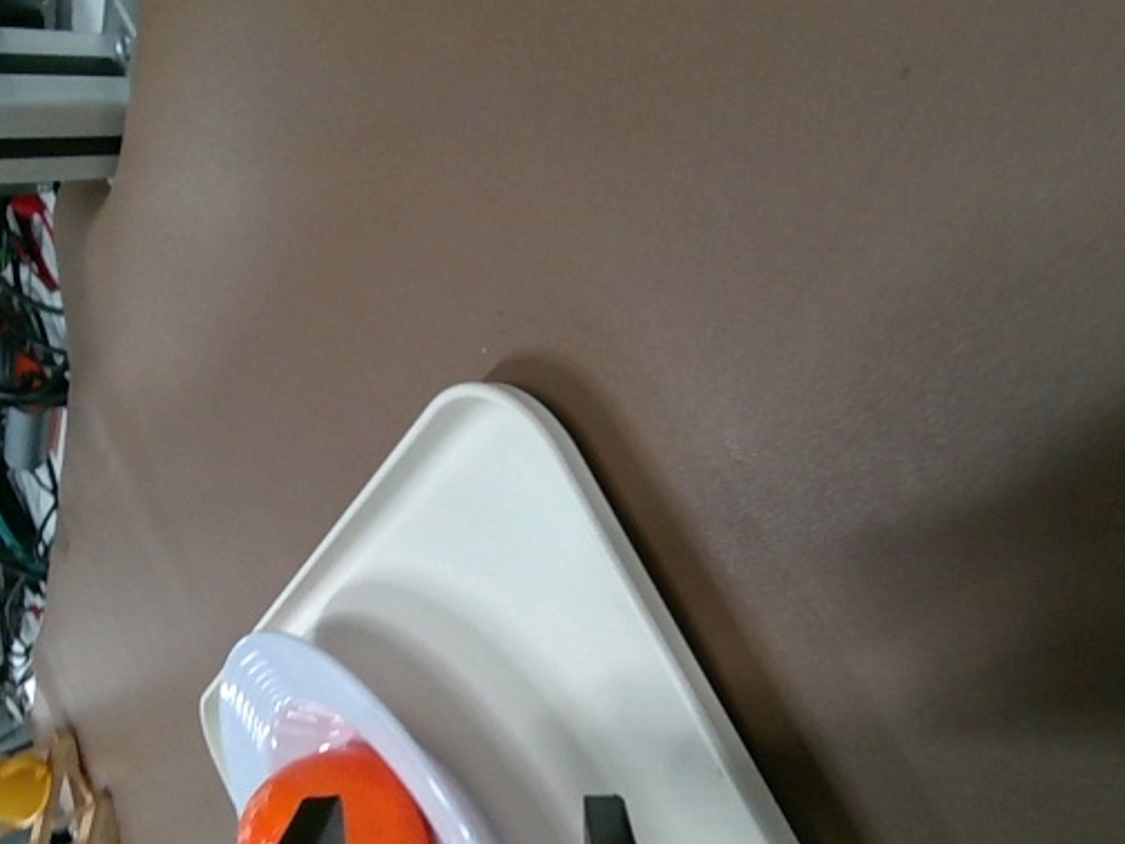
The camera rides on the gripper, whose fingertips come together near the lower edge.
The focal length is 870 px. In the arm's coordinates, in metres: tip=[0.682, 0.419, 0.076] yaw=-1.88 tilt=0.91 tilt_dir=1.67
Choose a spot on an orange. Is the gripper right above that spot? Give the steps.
Orange: pixel (387, 831)
Where the gripper would land: (684, 697)
Error right in the picture: about -0.106 m
Error up in the picture: about -0.105 m
Picture right, in the arm's axes = (cos(yaw), sin(yaw)) = (cos(-1.88), sin(-1.88)) = (-0.304, -0.953)
Picture up, in the arm's axes = (-sin(yaw), cos(yaw)) = (0.953, -0.304)
Move = error right * picture right + error up * picture up = -0.106 * (-0.304, -0.953) + (-0.105) * (0.953, -0.304) = (-0.068, 0.133) m
New position = tip + move = (0.682, 0.419) + (-0.068, 0.133) = (0.614, 0.552) m
Distance to move = sqrt((-0.068)^2 + 0.133^2) = 0.149 m
Lined up (within 0.02 m)? 0.149 >= 0.02, so no
